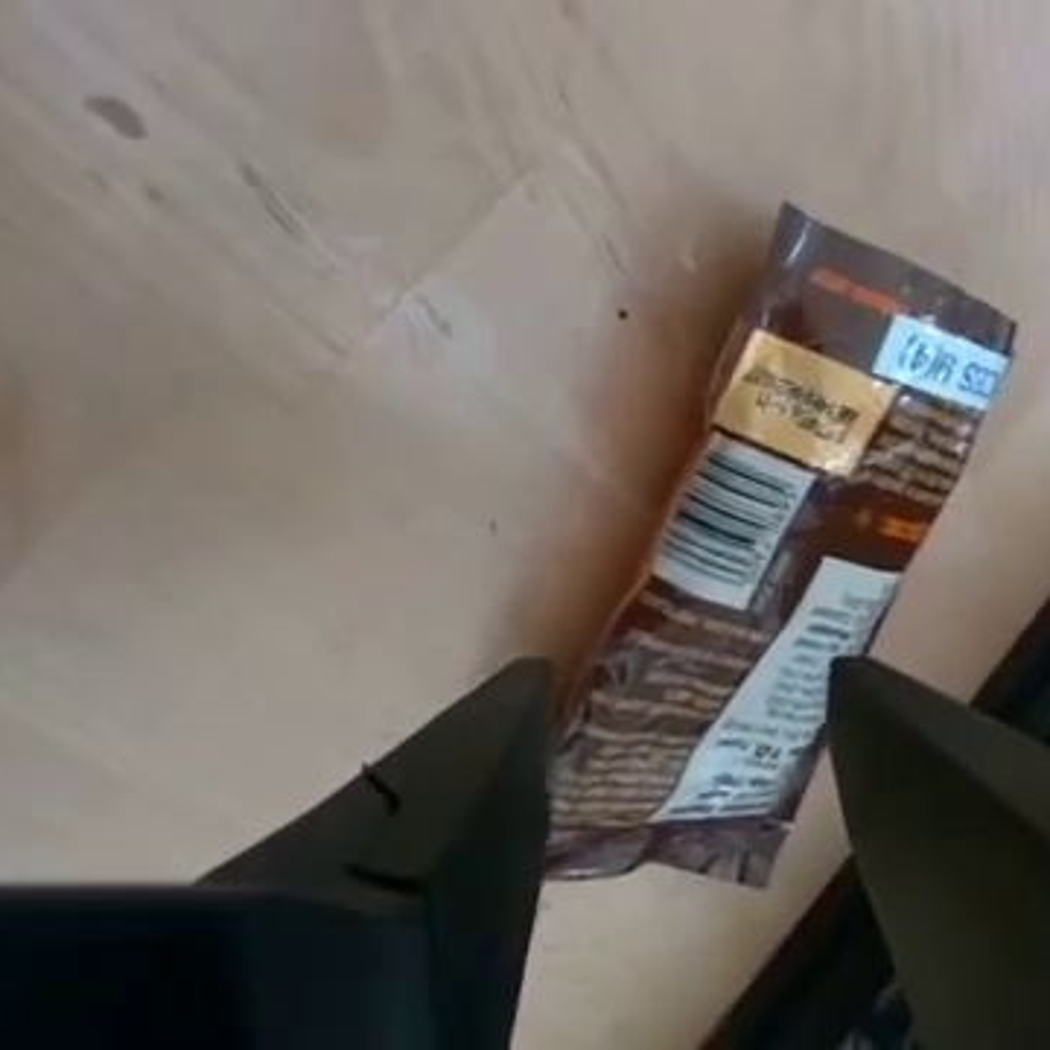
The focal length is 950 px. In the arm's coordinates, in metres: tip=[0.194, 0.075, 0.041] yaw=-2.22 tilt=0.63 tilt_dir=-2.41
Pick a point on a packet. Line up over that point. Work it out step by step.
Packet: at (861, 368)
Spot straight below the gripper: (503, 546)
Gap right in the image ≈ 0.050 m
Gap up in the image ≈ 0.023 m
Image right, in the arm's axes = (cos(yaw), sin(yaw)) = (cos(-2.22), sin(-2.22)) = (-0.605, -0.797)
Image up, in the arm's axes = (-sin(yaw), cos(yaw)) = (0.797, -0.605)
Move = gap right × image right + gap up × image up = 0.050 × (-0.605, -0.797) + 0.023 × (0.797, -0.605) = (-0.012, -0.054) m
Goal = tip + move = (0.194, 0.075) + (-0.012, -0.054) = (0.182, 0.021) m
Distance to move = √((-0.012)² + (-0.054)²) = 0.055 m
Lined up to begin with (within 0.02 m)? 0.055 ≥ 0.02, so no
